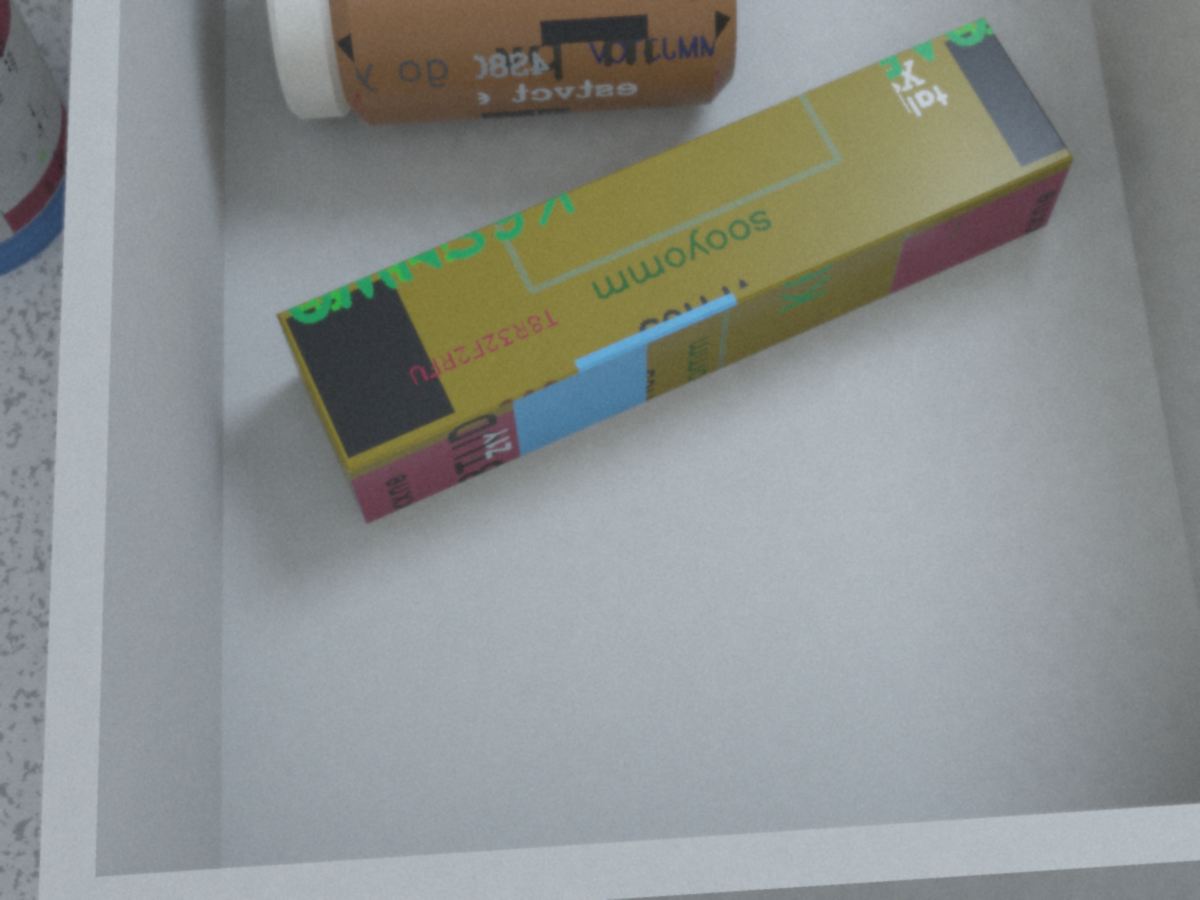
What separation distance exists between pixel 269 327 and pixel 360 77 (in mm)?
72

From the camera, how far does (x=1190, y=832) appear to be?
360 millimetres

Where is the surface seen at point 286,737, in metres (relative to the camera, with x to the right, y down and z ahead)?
(-0.076, 0.069, 0.489)

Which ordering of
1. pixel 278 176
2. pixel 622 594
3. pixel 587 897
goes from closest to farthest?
1. pixel 587 897
2. pixel 622 594
3. pixel 278 176

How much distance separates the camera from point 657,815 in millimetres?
480

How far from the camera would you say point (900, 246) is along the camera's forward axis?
0.503 metres

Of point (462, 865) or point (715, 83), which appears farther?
point (715, 83)

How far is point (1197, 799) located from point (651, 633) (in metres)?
0.136

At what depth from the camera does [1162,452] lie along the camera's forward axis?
512mm

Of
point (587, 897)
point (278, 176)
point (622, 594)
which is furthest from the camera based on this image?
point (278, 176)

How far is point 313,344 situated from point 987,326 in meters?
0.174

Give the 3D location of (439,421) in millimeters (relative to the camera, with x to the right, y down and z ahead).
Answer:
(-38, -7, 478)

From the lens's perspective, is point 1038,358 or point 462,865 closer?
point 462,865

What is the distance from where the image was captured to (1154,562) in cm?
50.2

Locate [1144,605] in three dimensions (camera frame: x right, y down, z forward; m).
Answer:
(0.134, 0.038, 0.498)

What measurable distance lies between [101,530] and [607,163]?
0.209 metres

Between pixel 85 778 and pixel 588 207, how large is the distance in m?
0.199

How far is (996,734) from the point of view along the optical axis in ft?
1.596

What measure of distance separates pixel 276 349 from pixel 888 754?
0.615 feet

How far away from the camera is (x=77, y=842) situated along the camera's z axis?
363 millimetres

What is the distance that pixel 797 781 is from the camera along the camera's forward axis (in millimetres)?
483

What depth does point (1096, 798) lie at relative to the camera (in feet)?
1.576
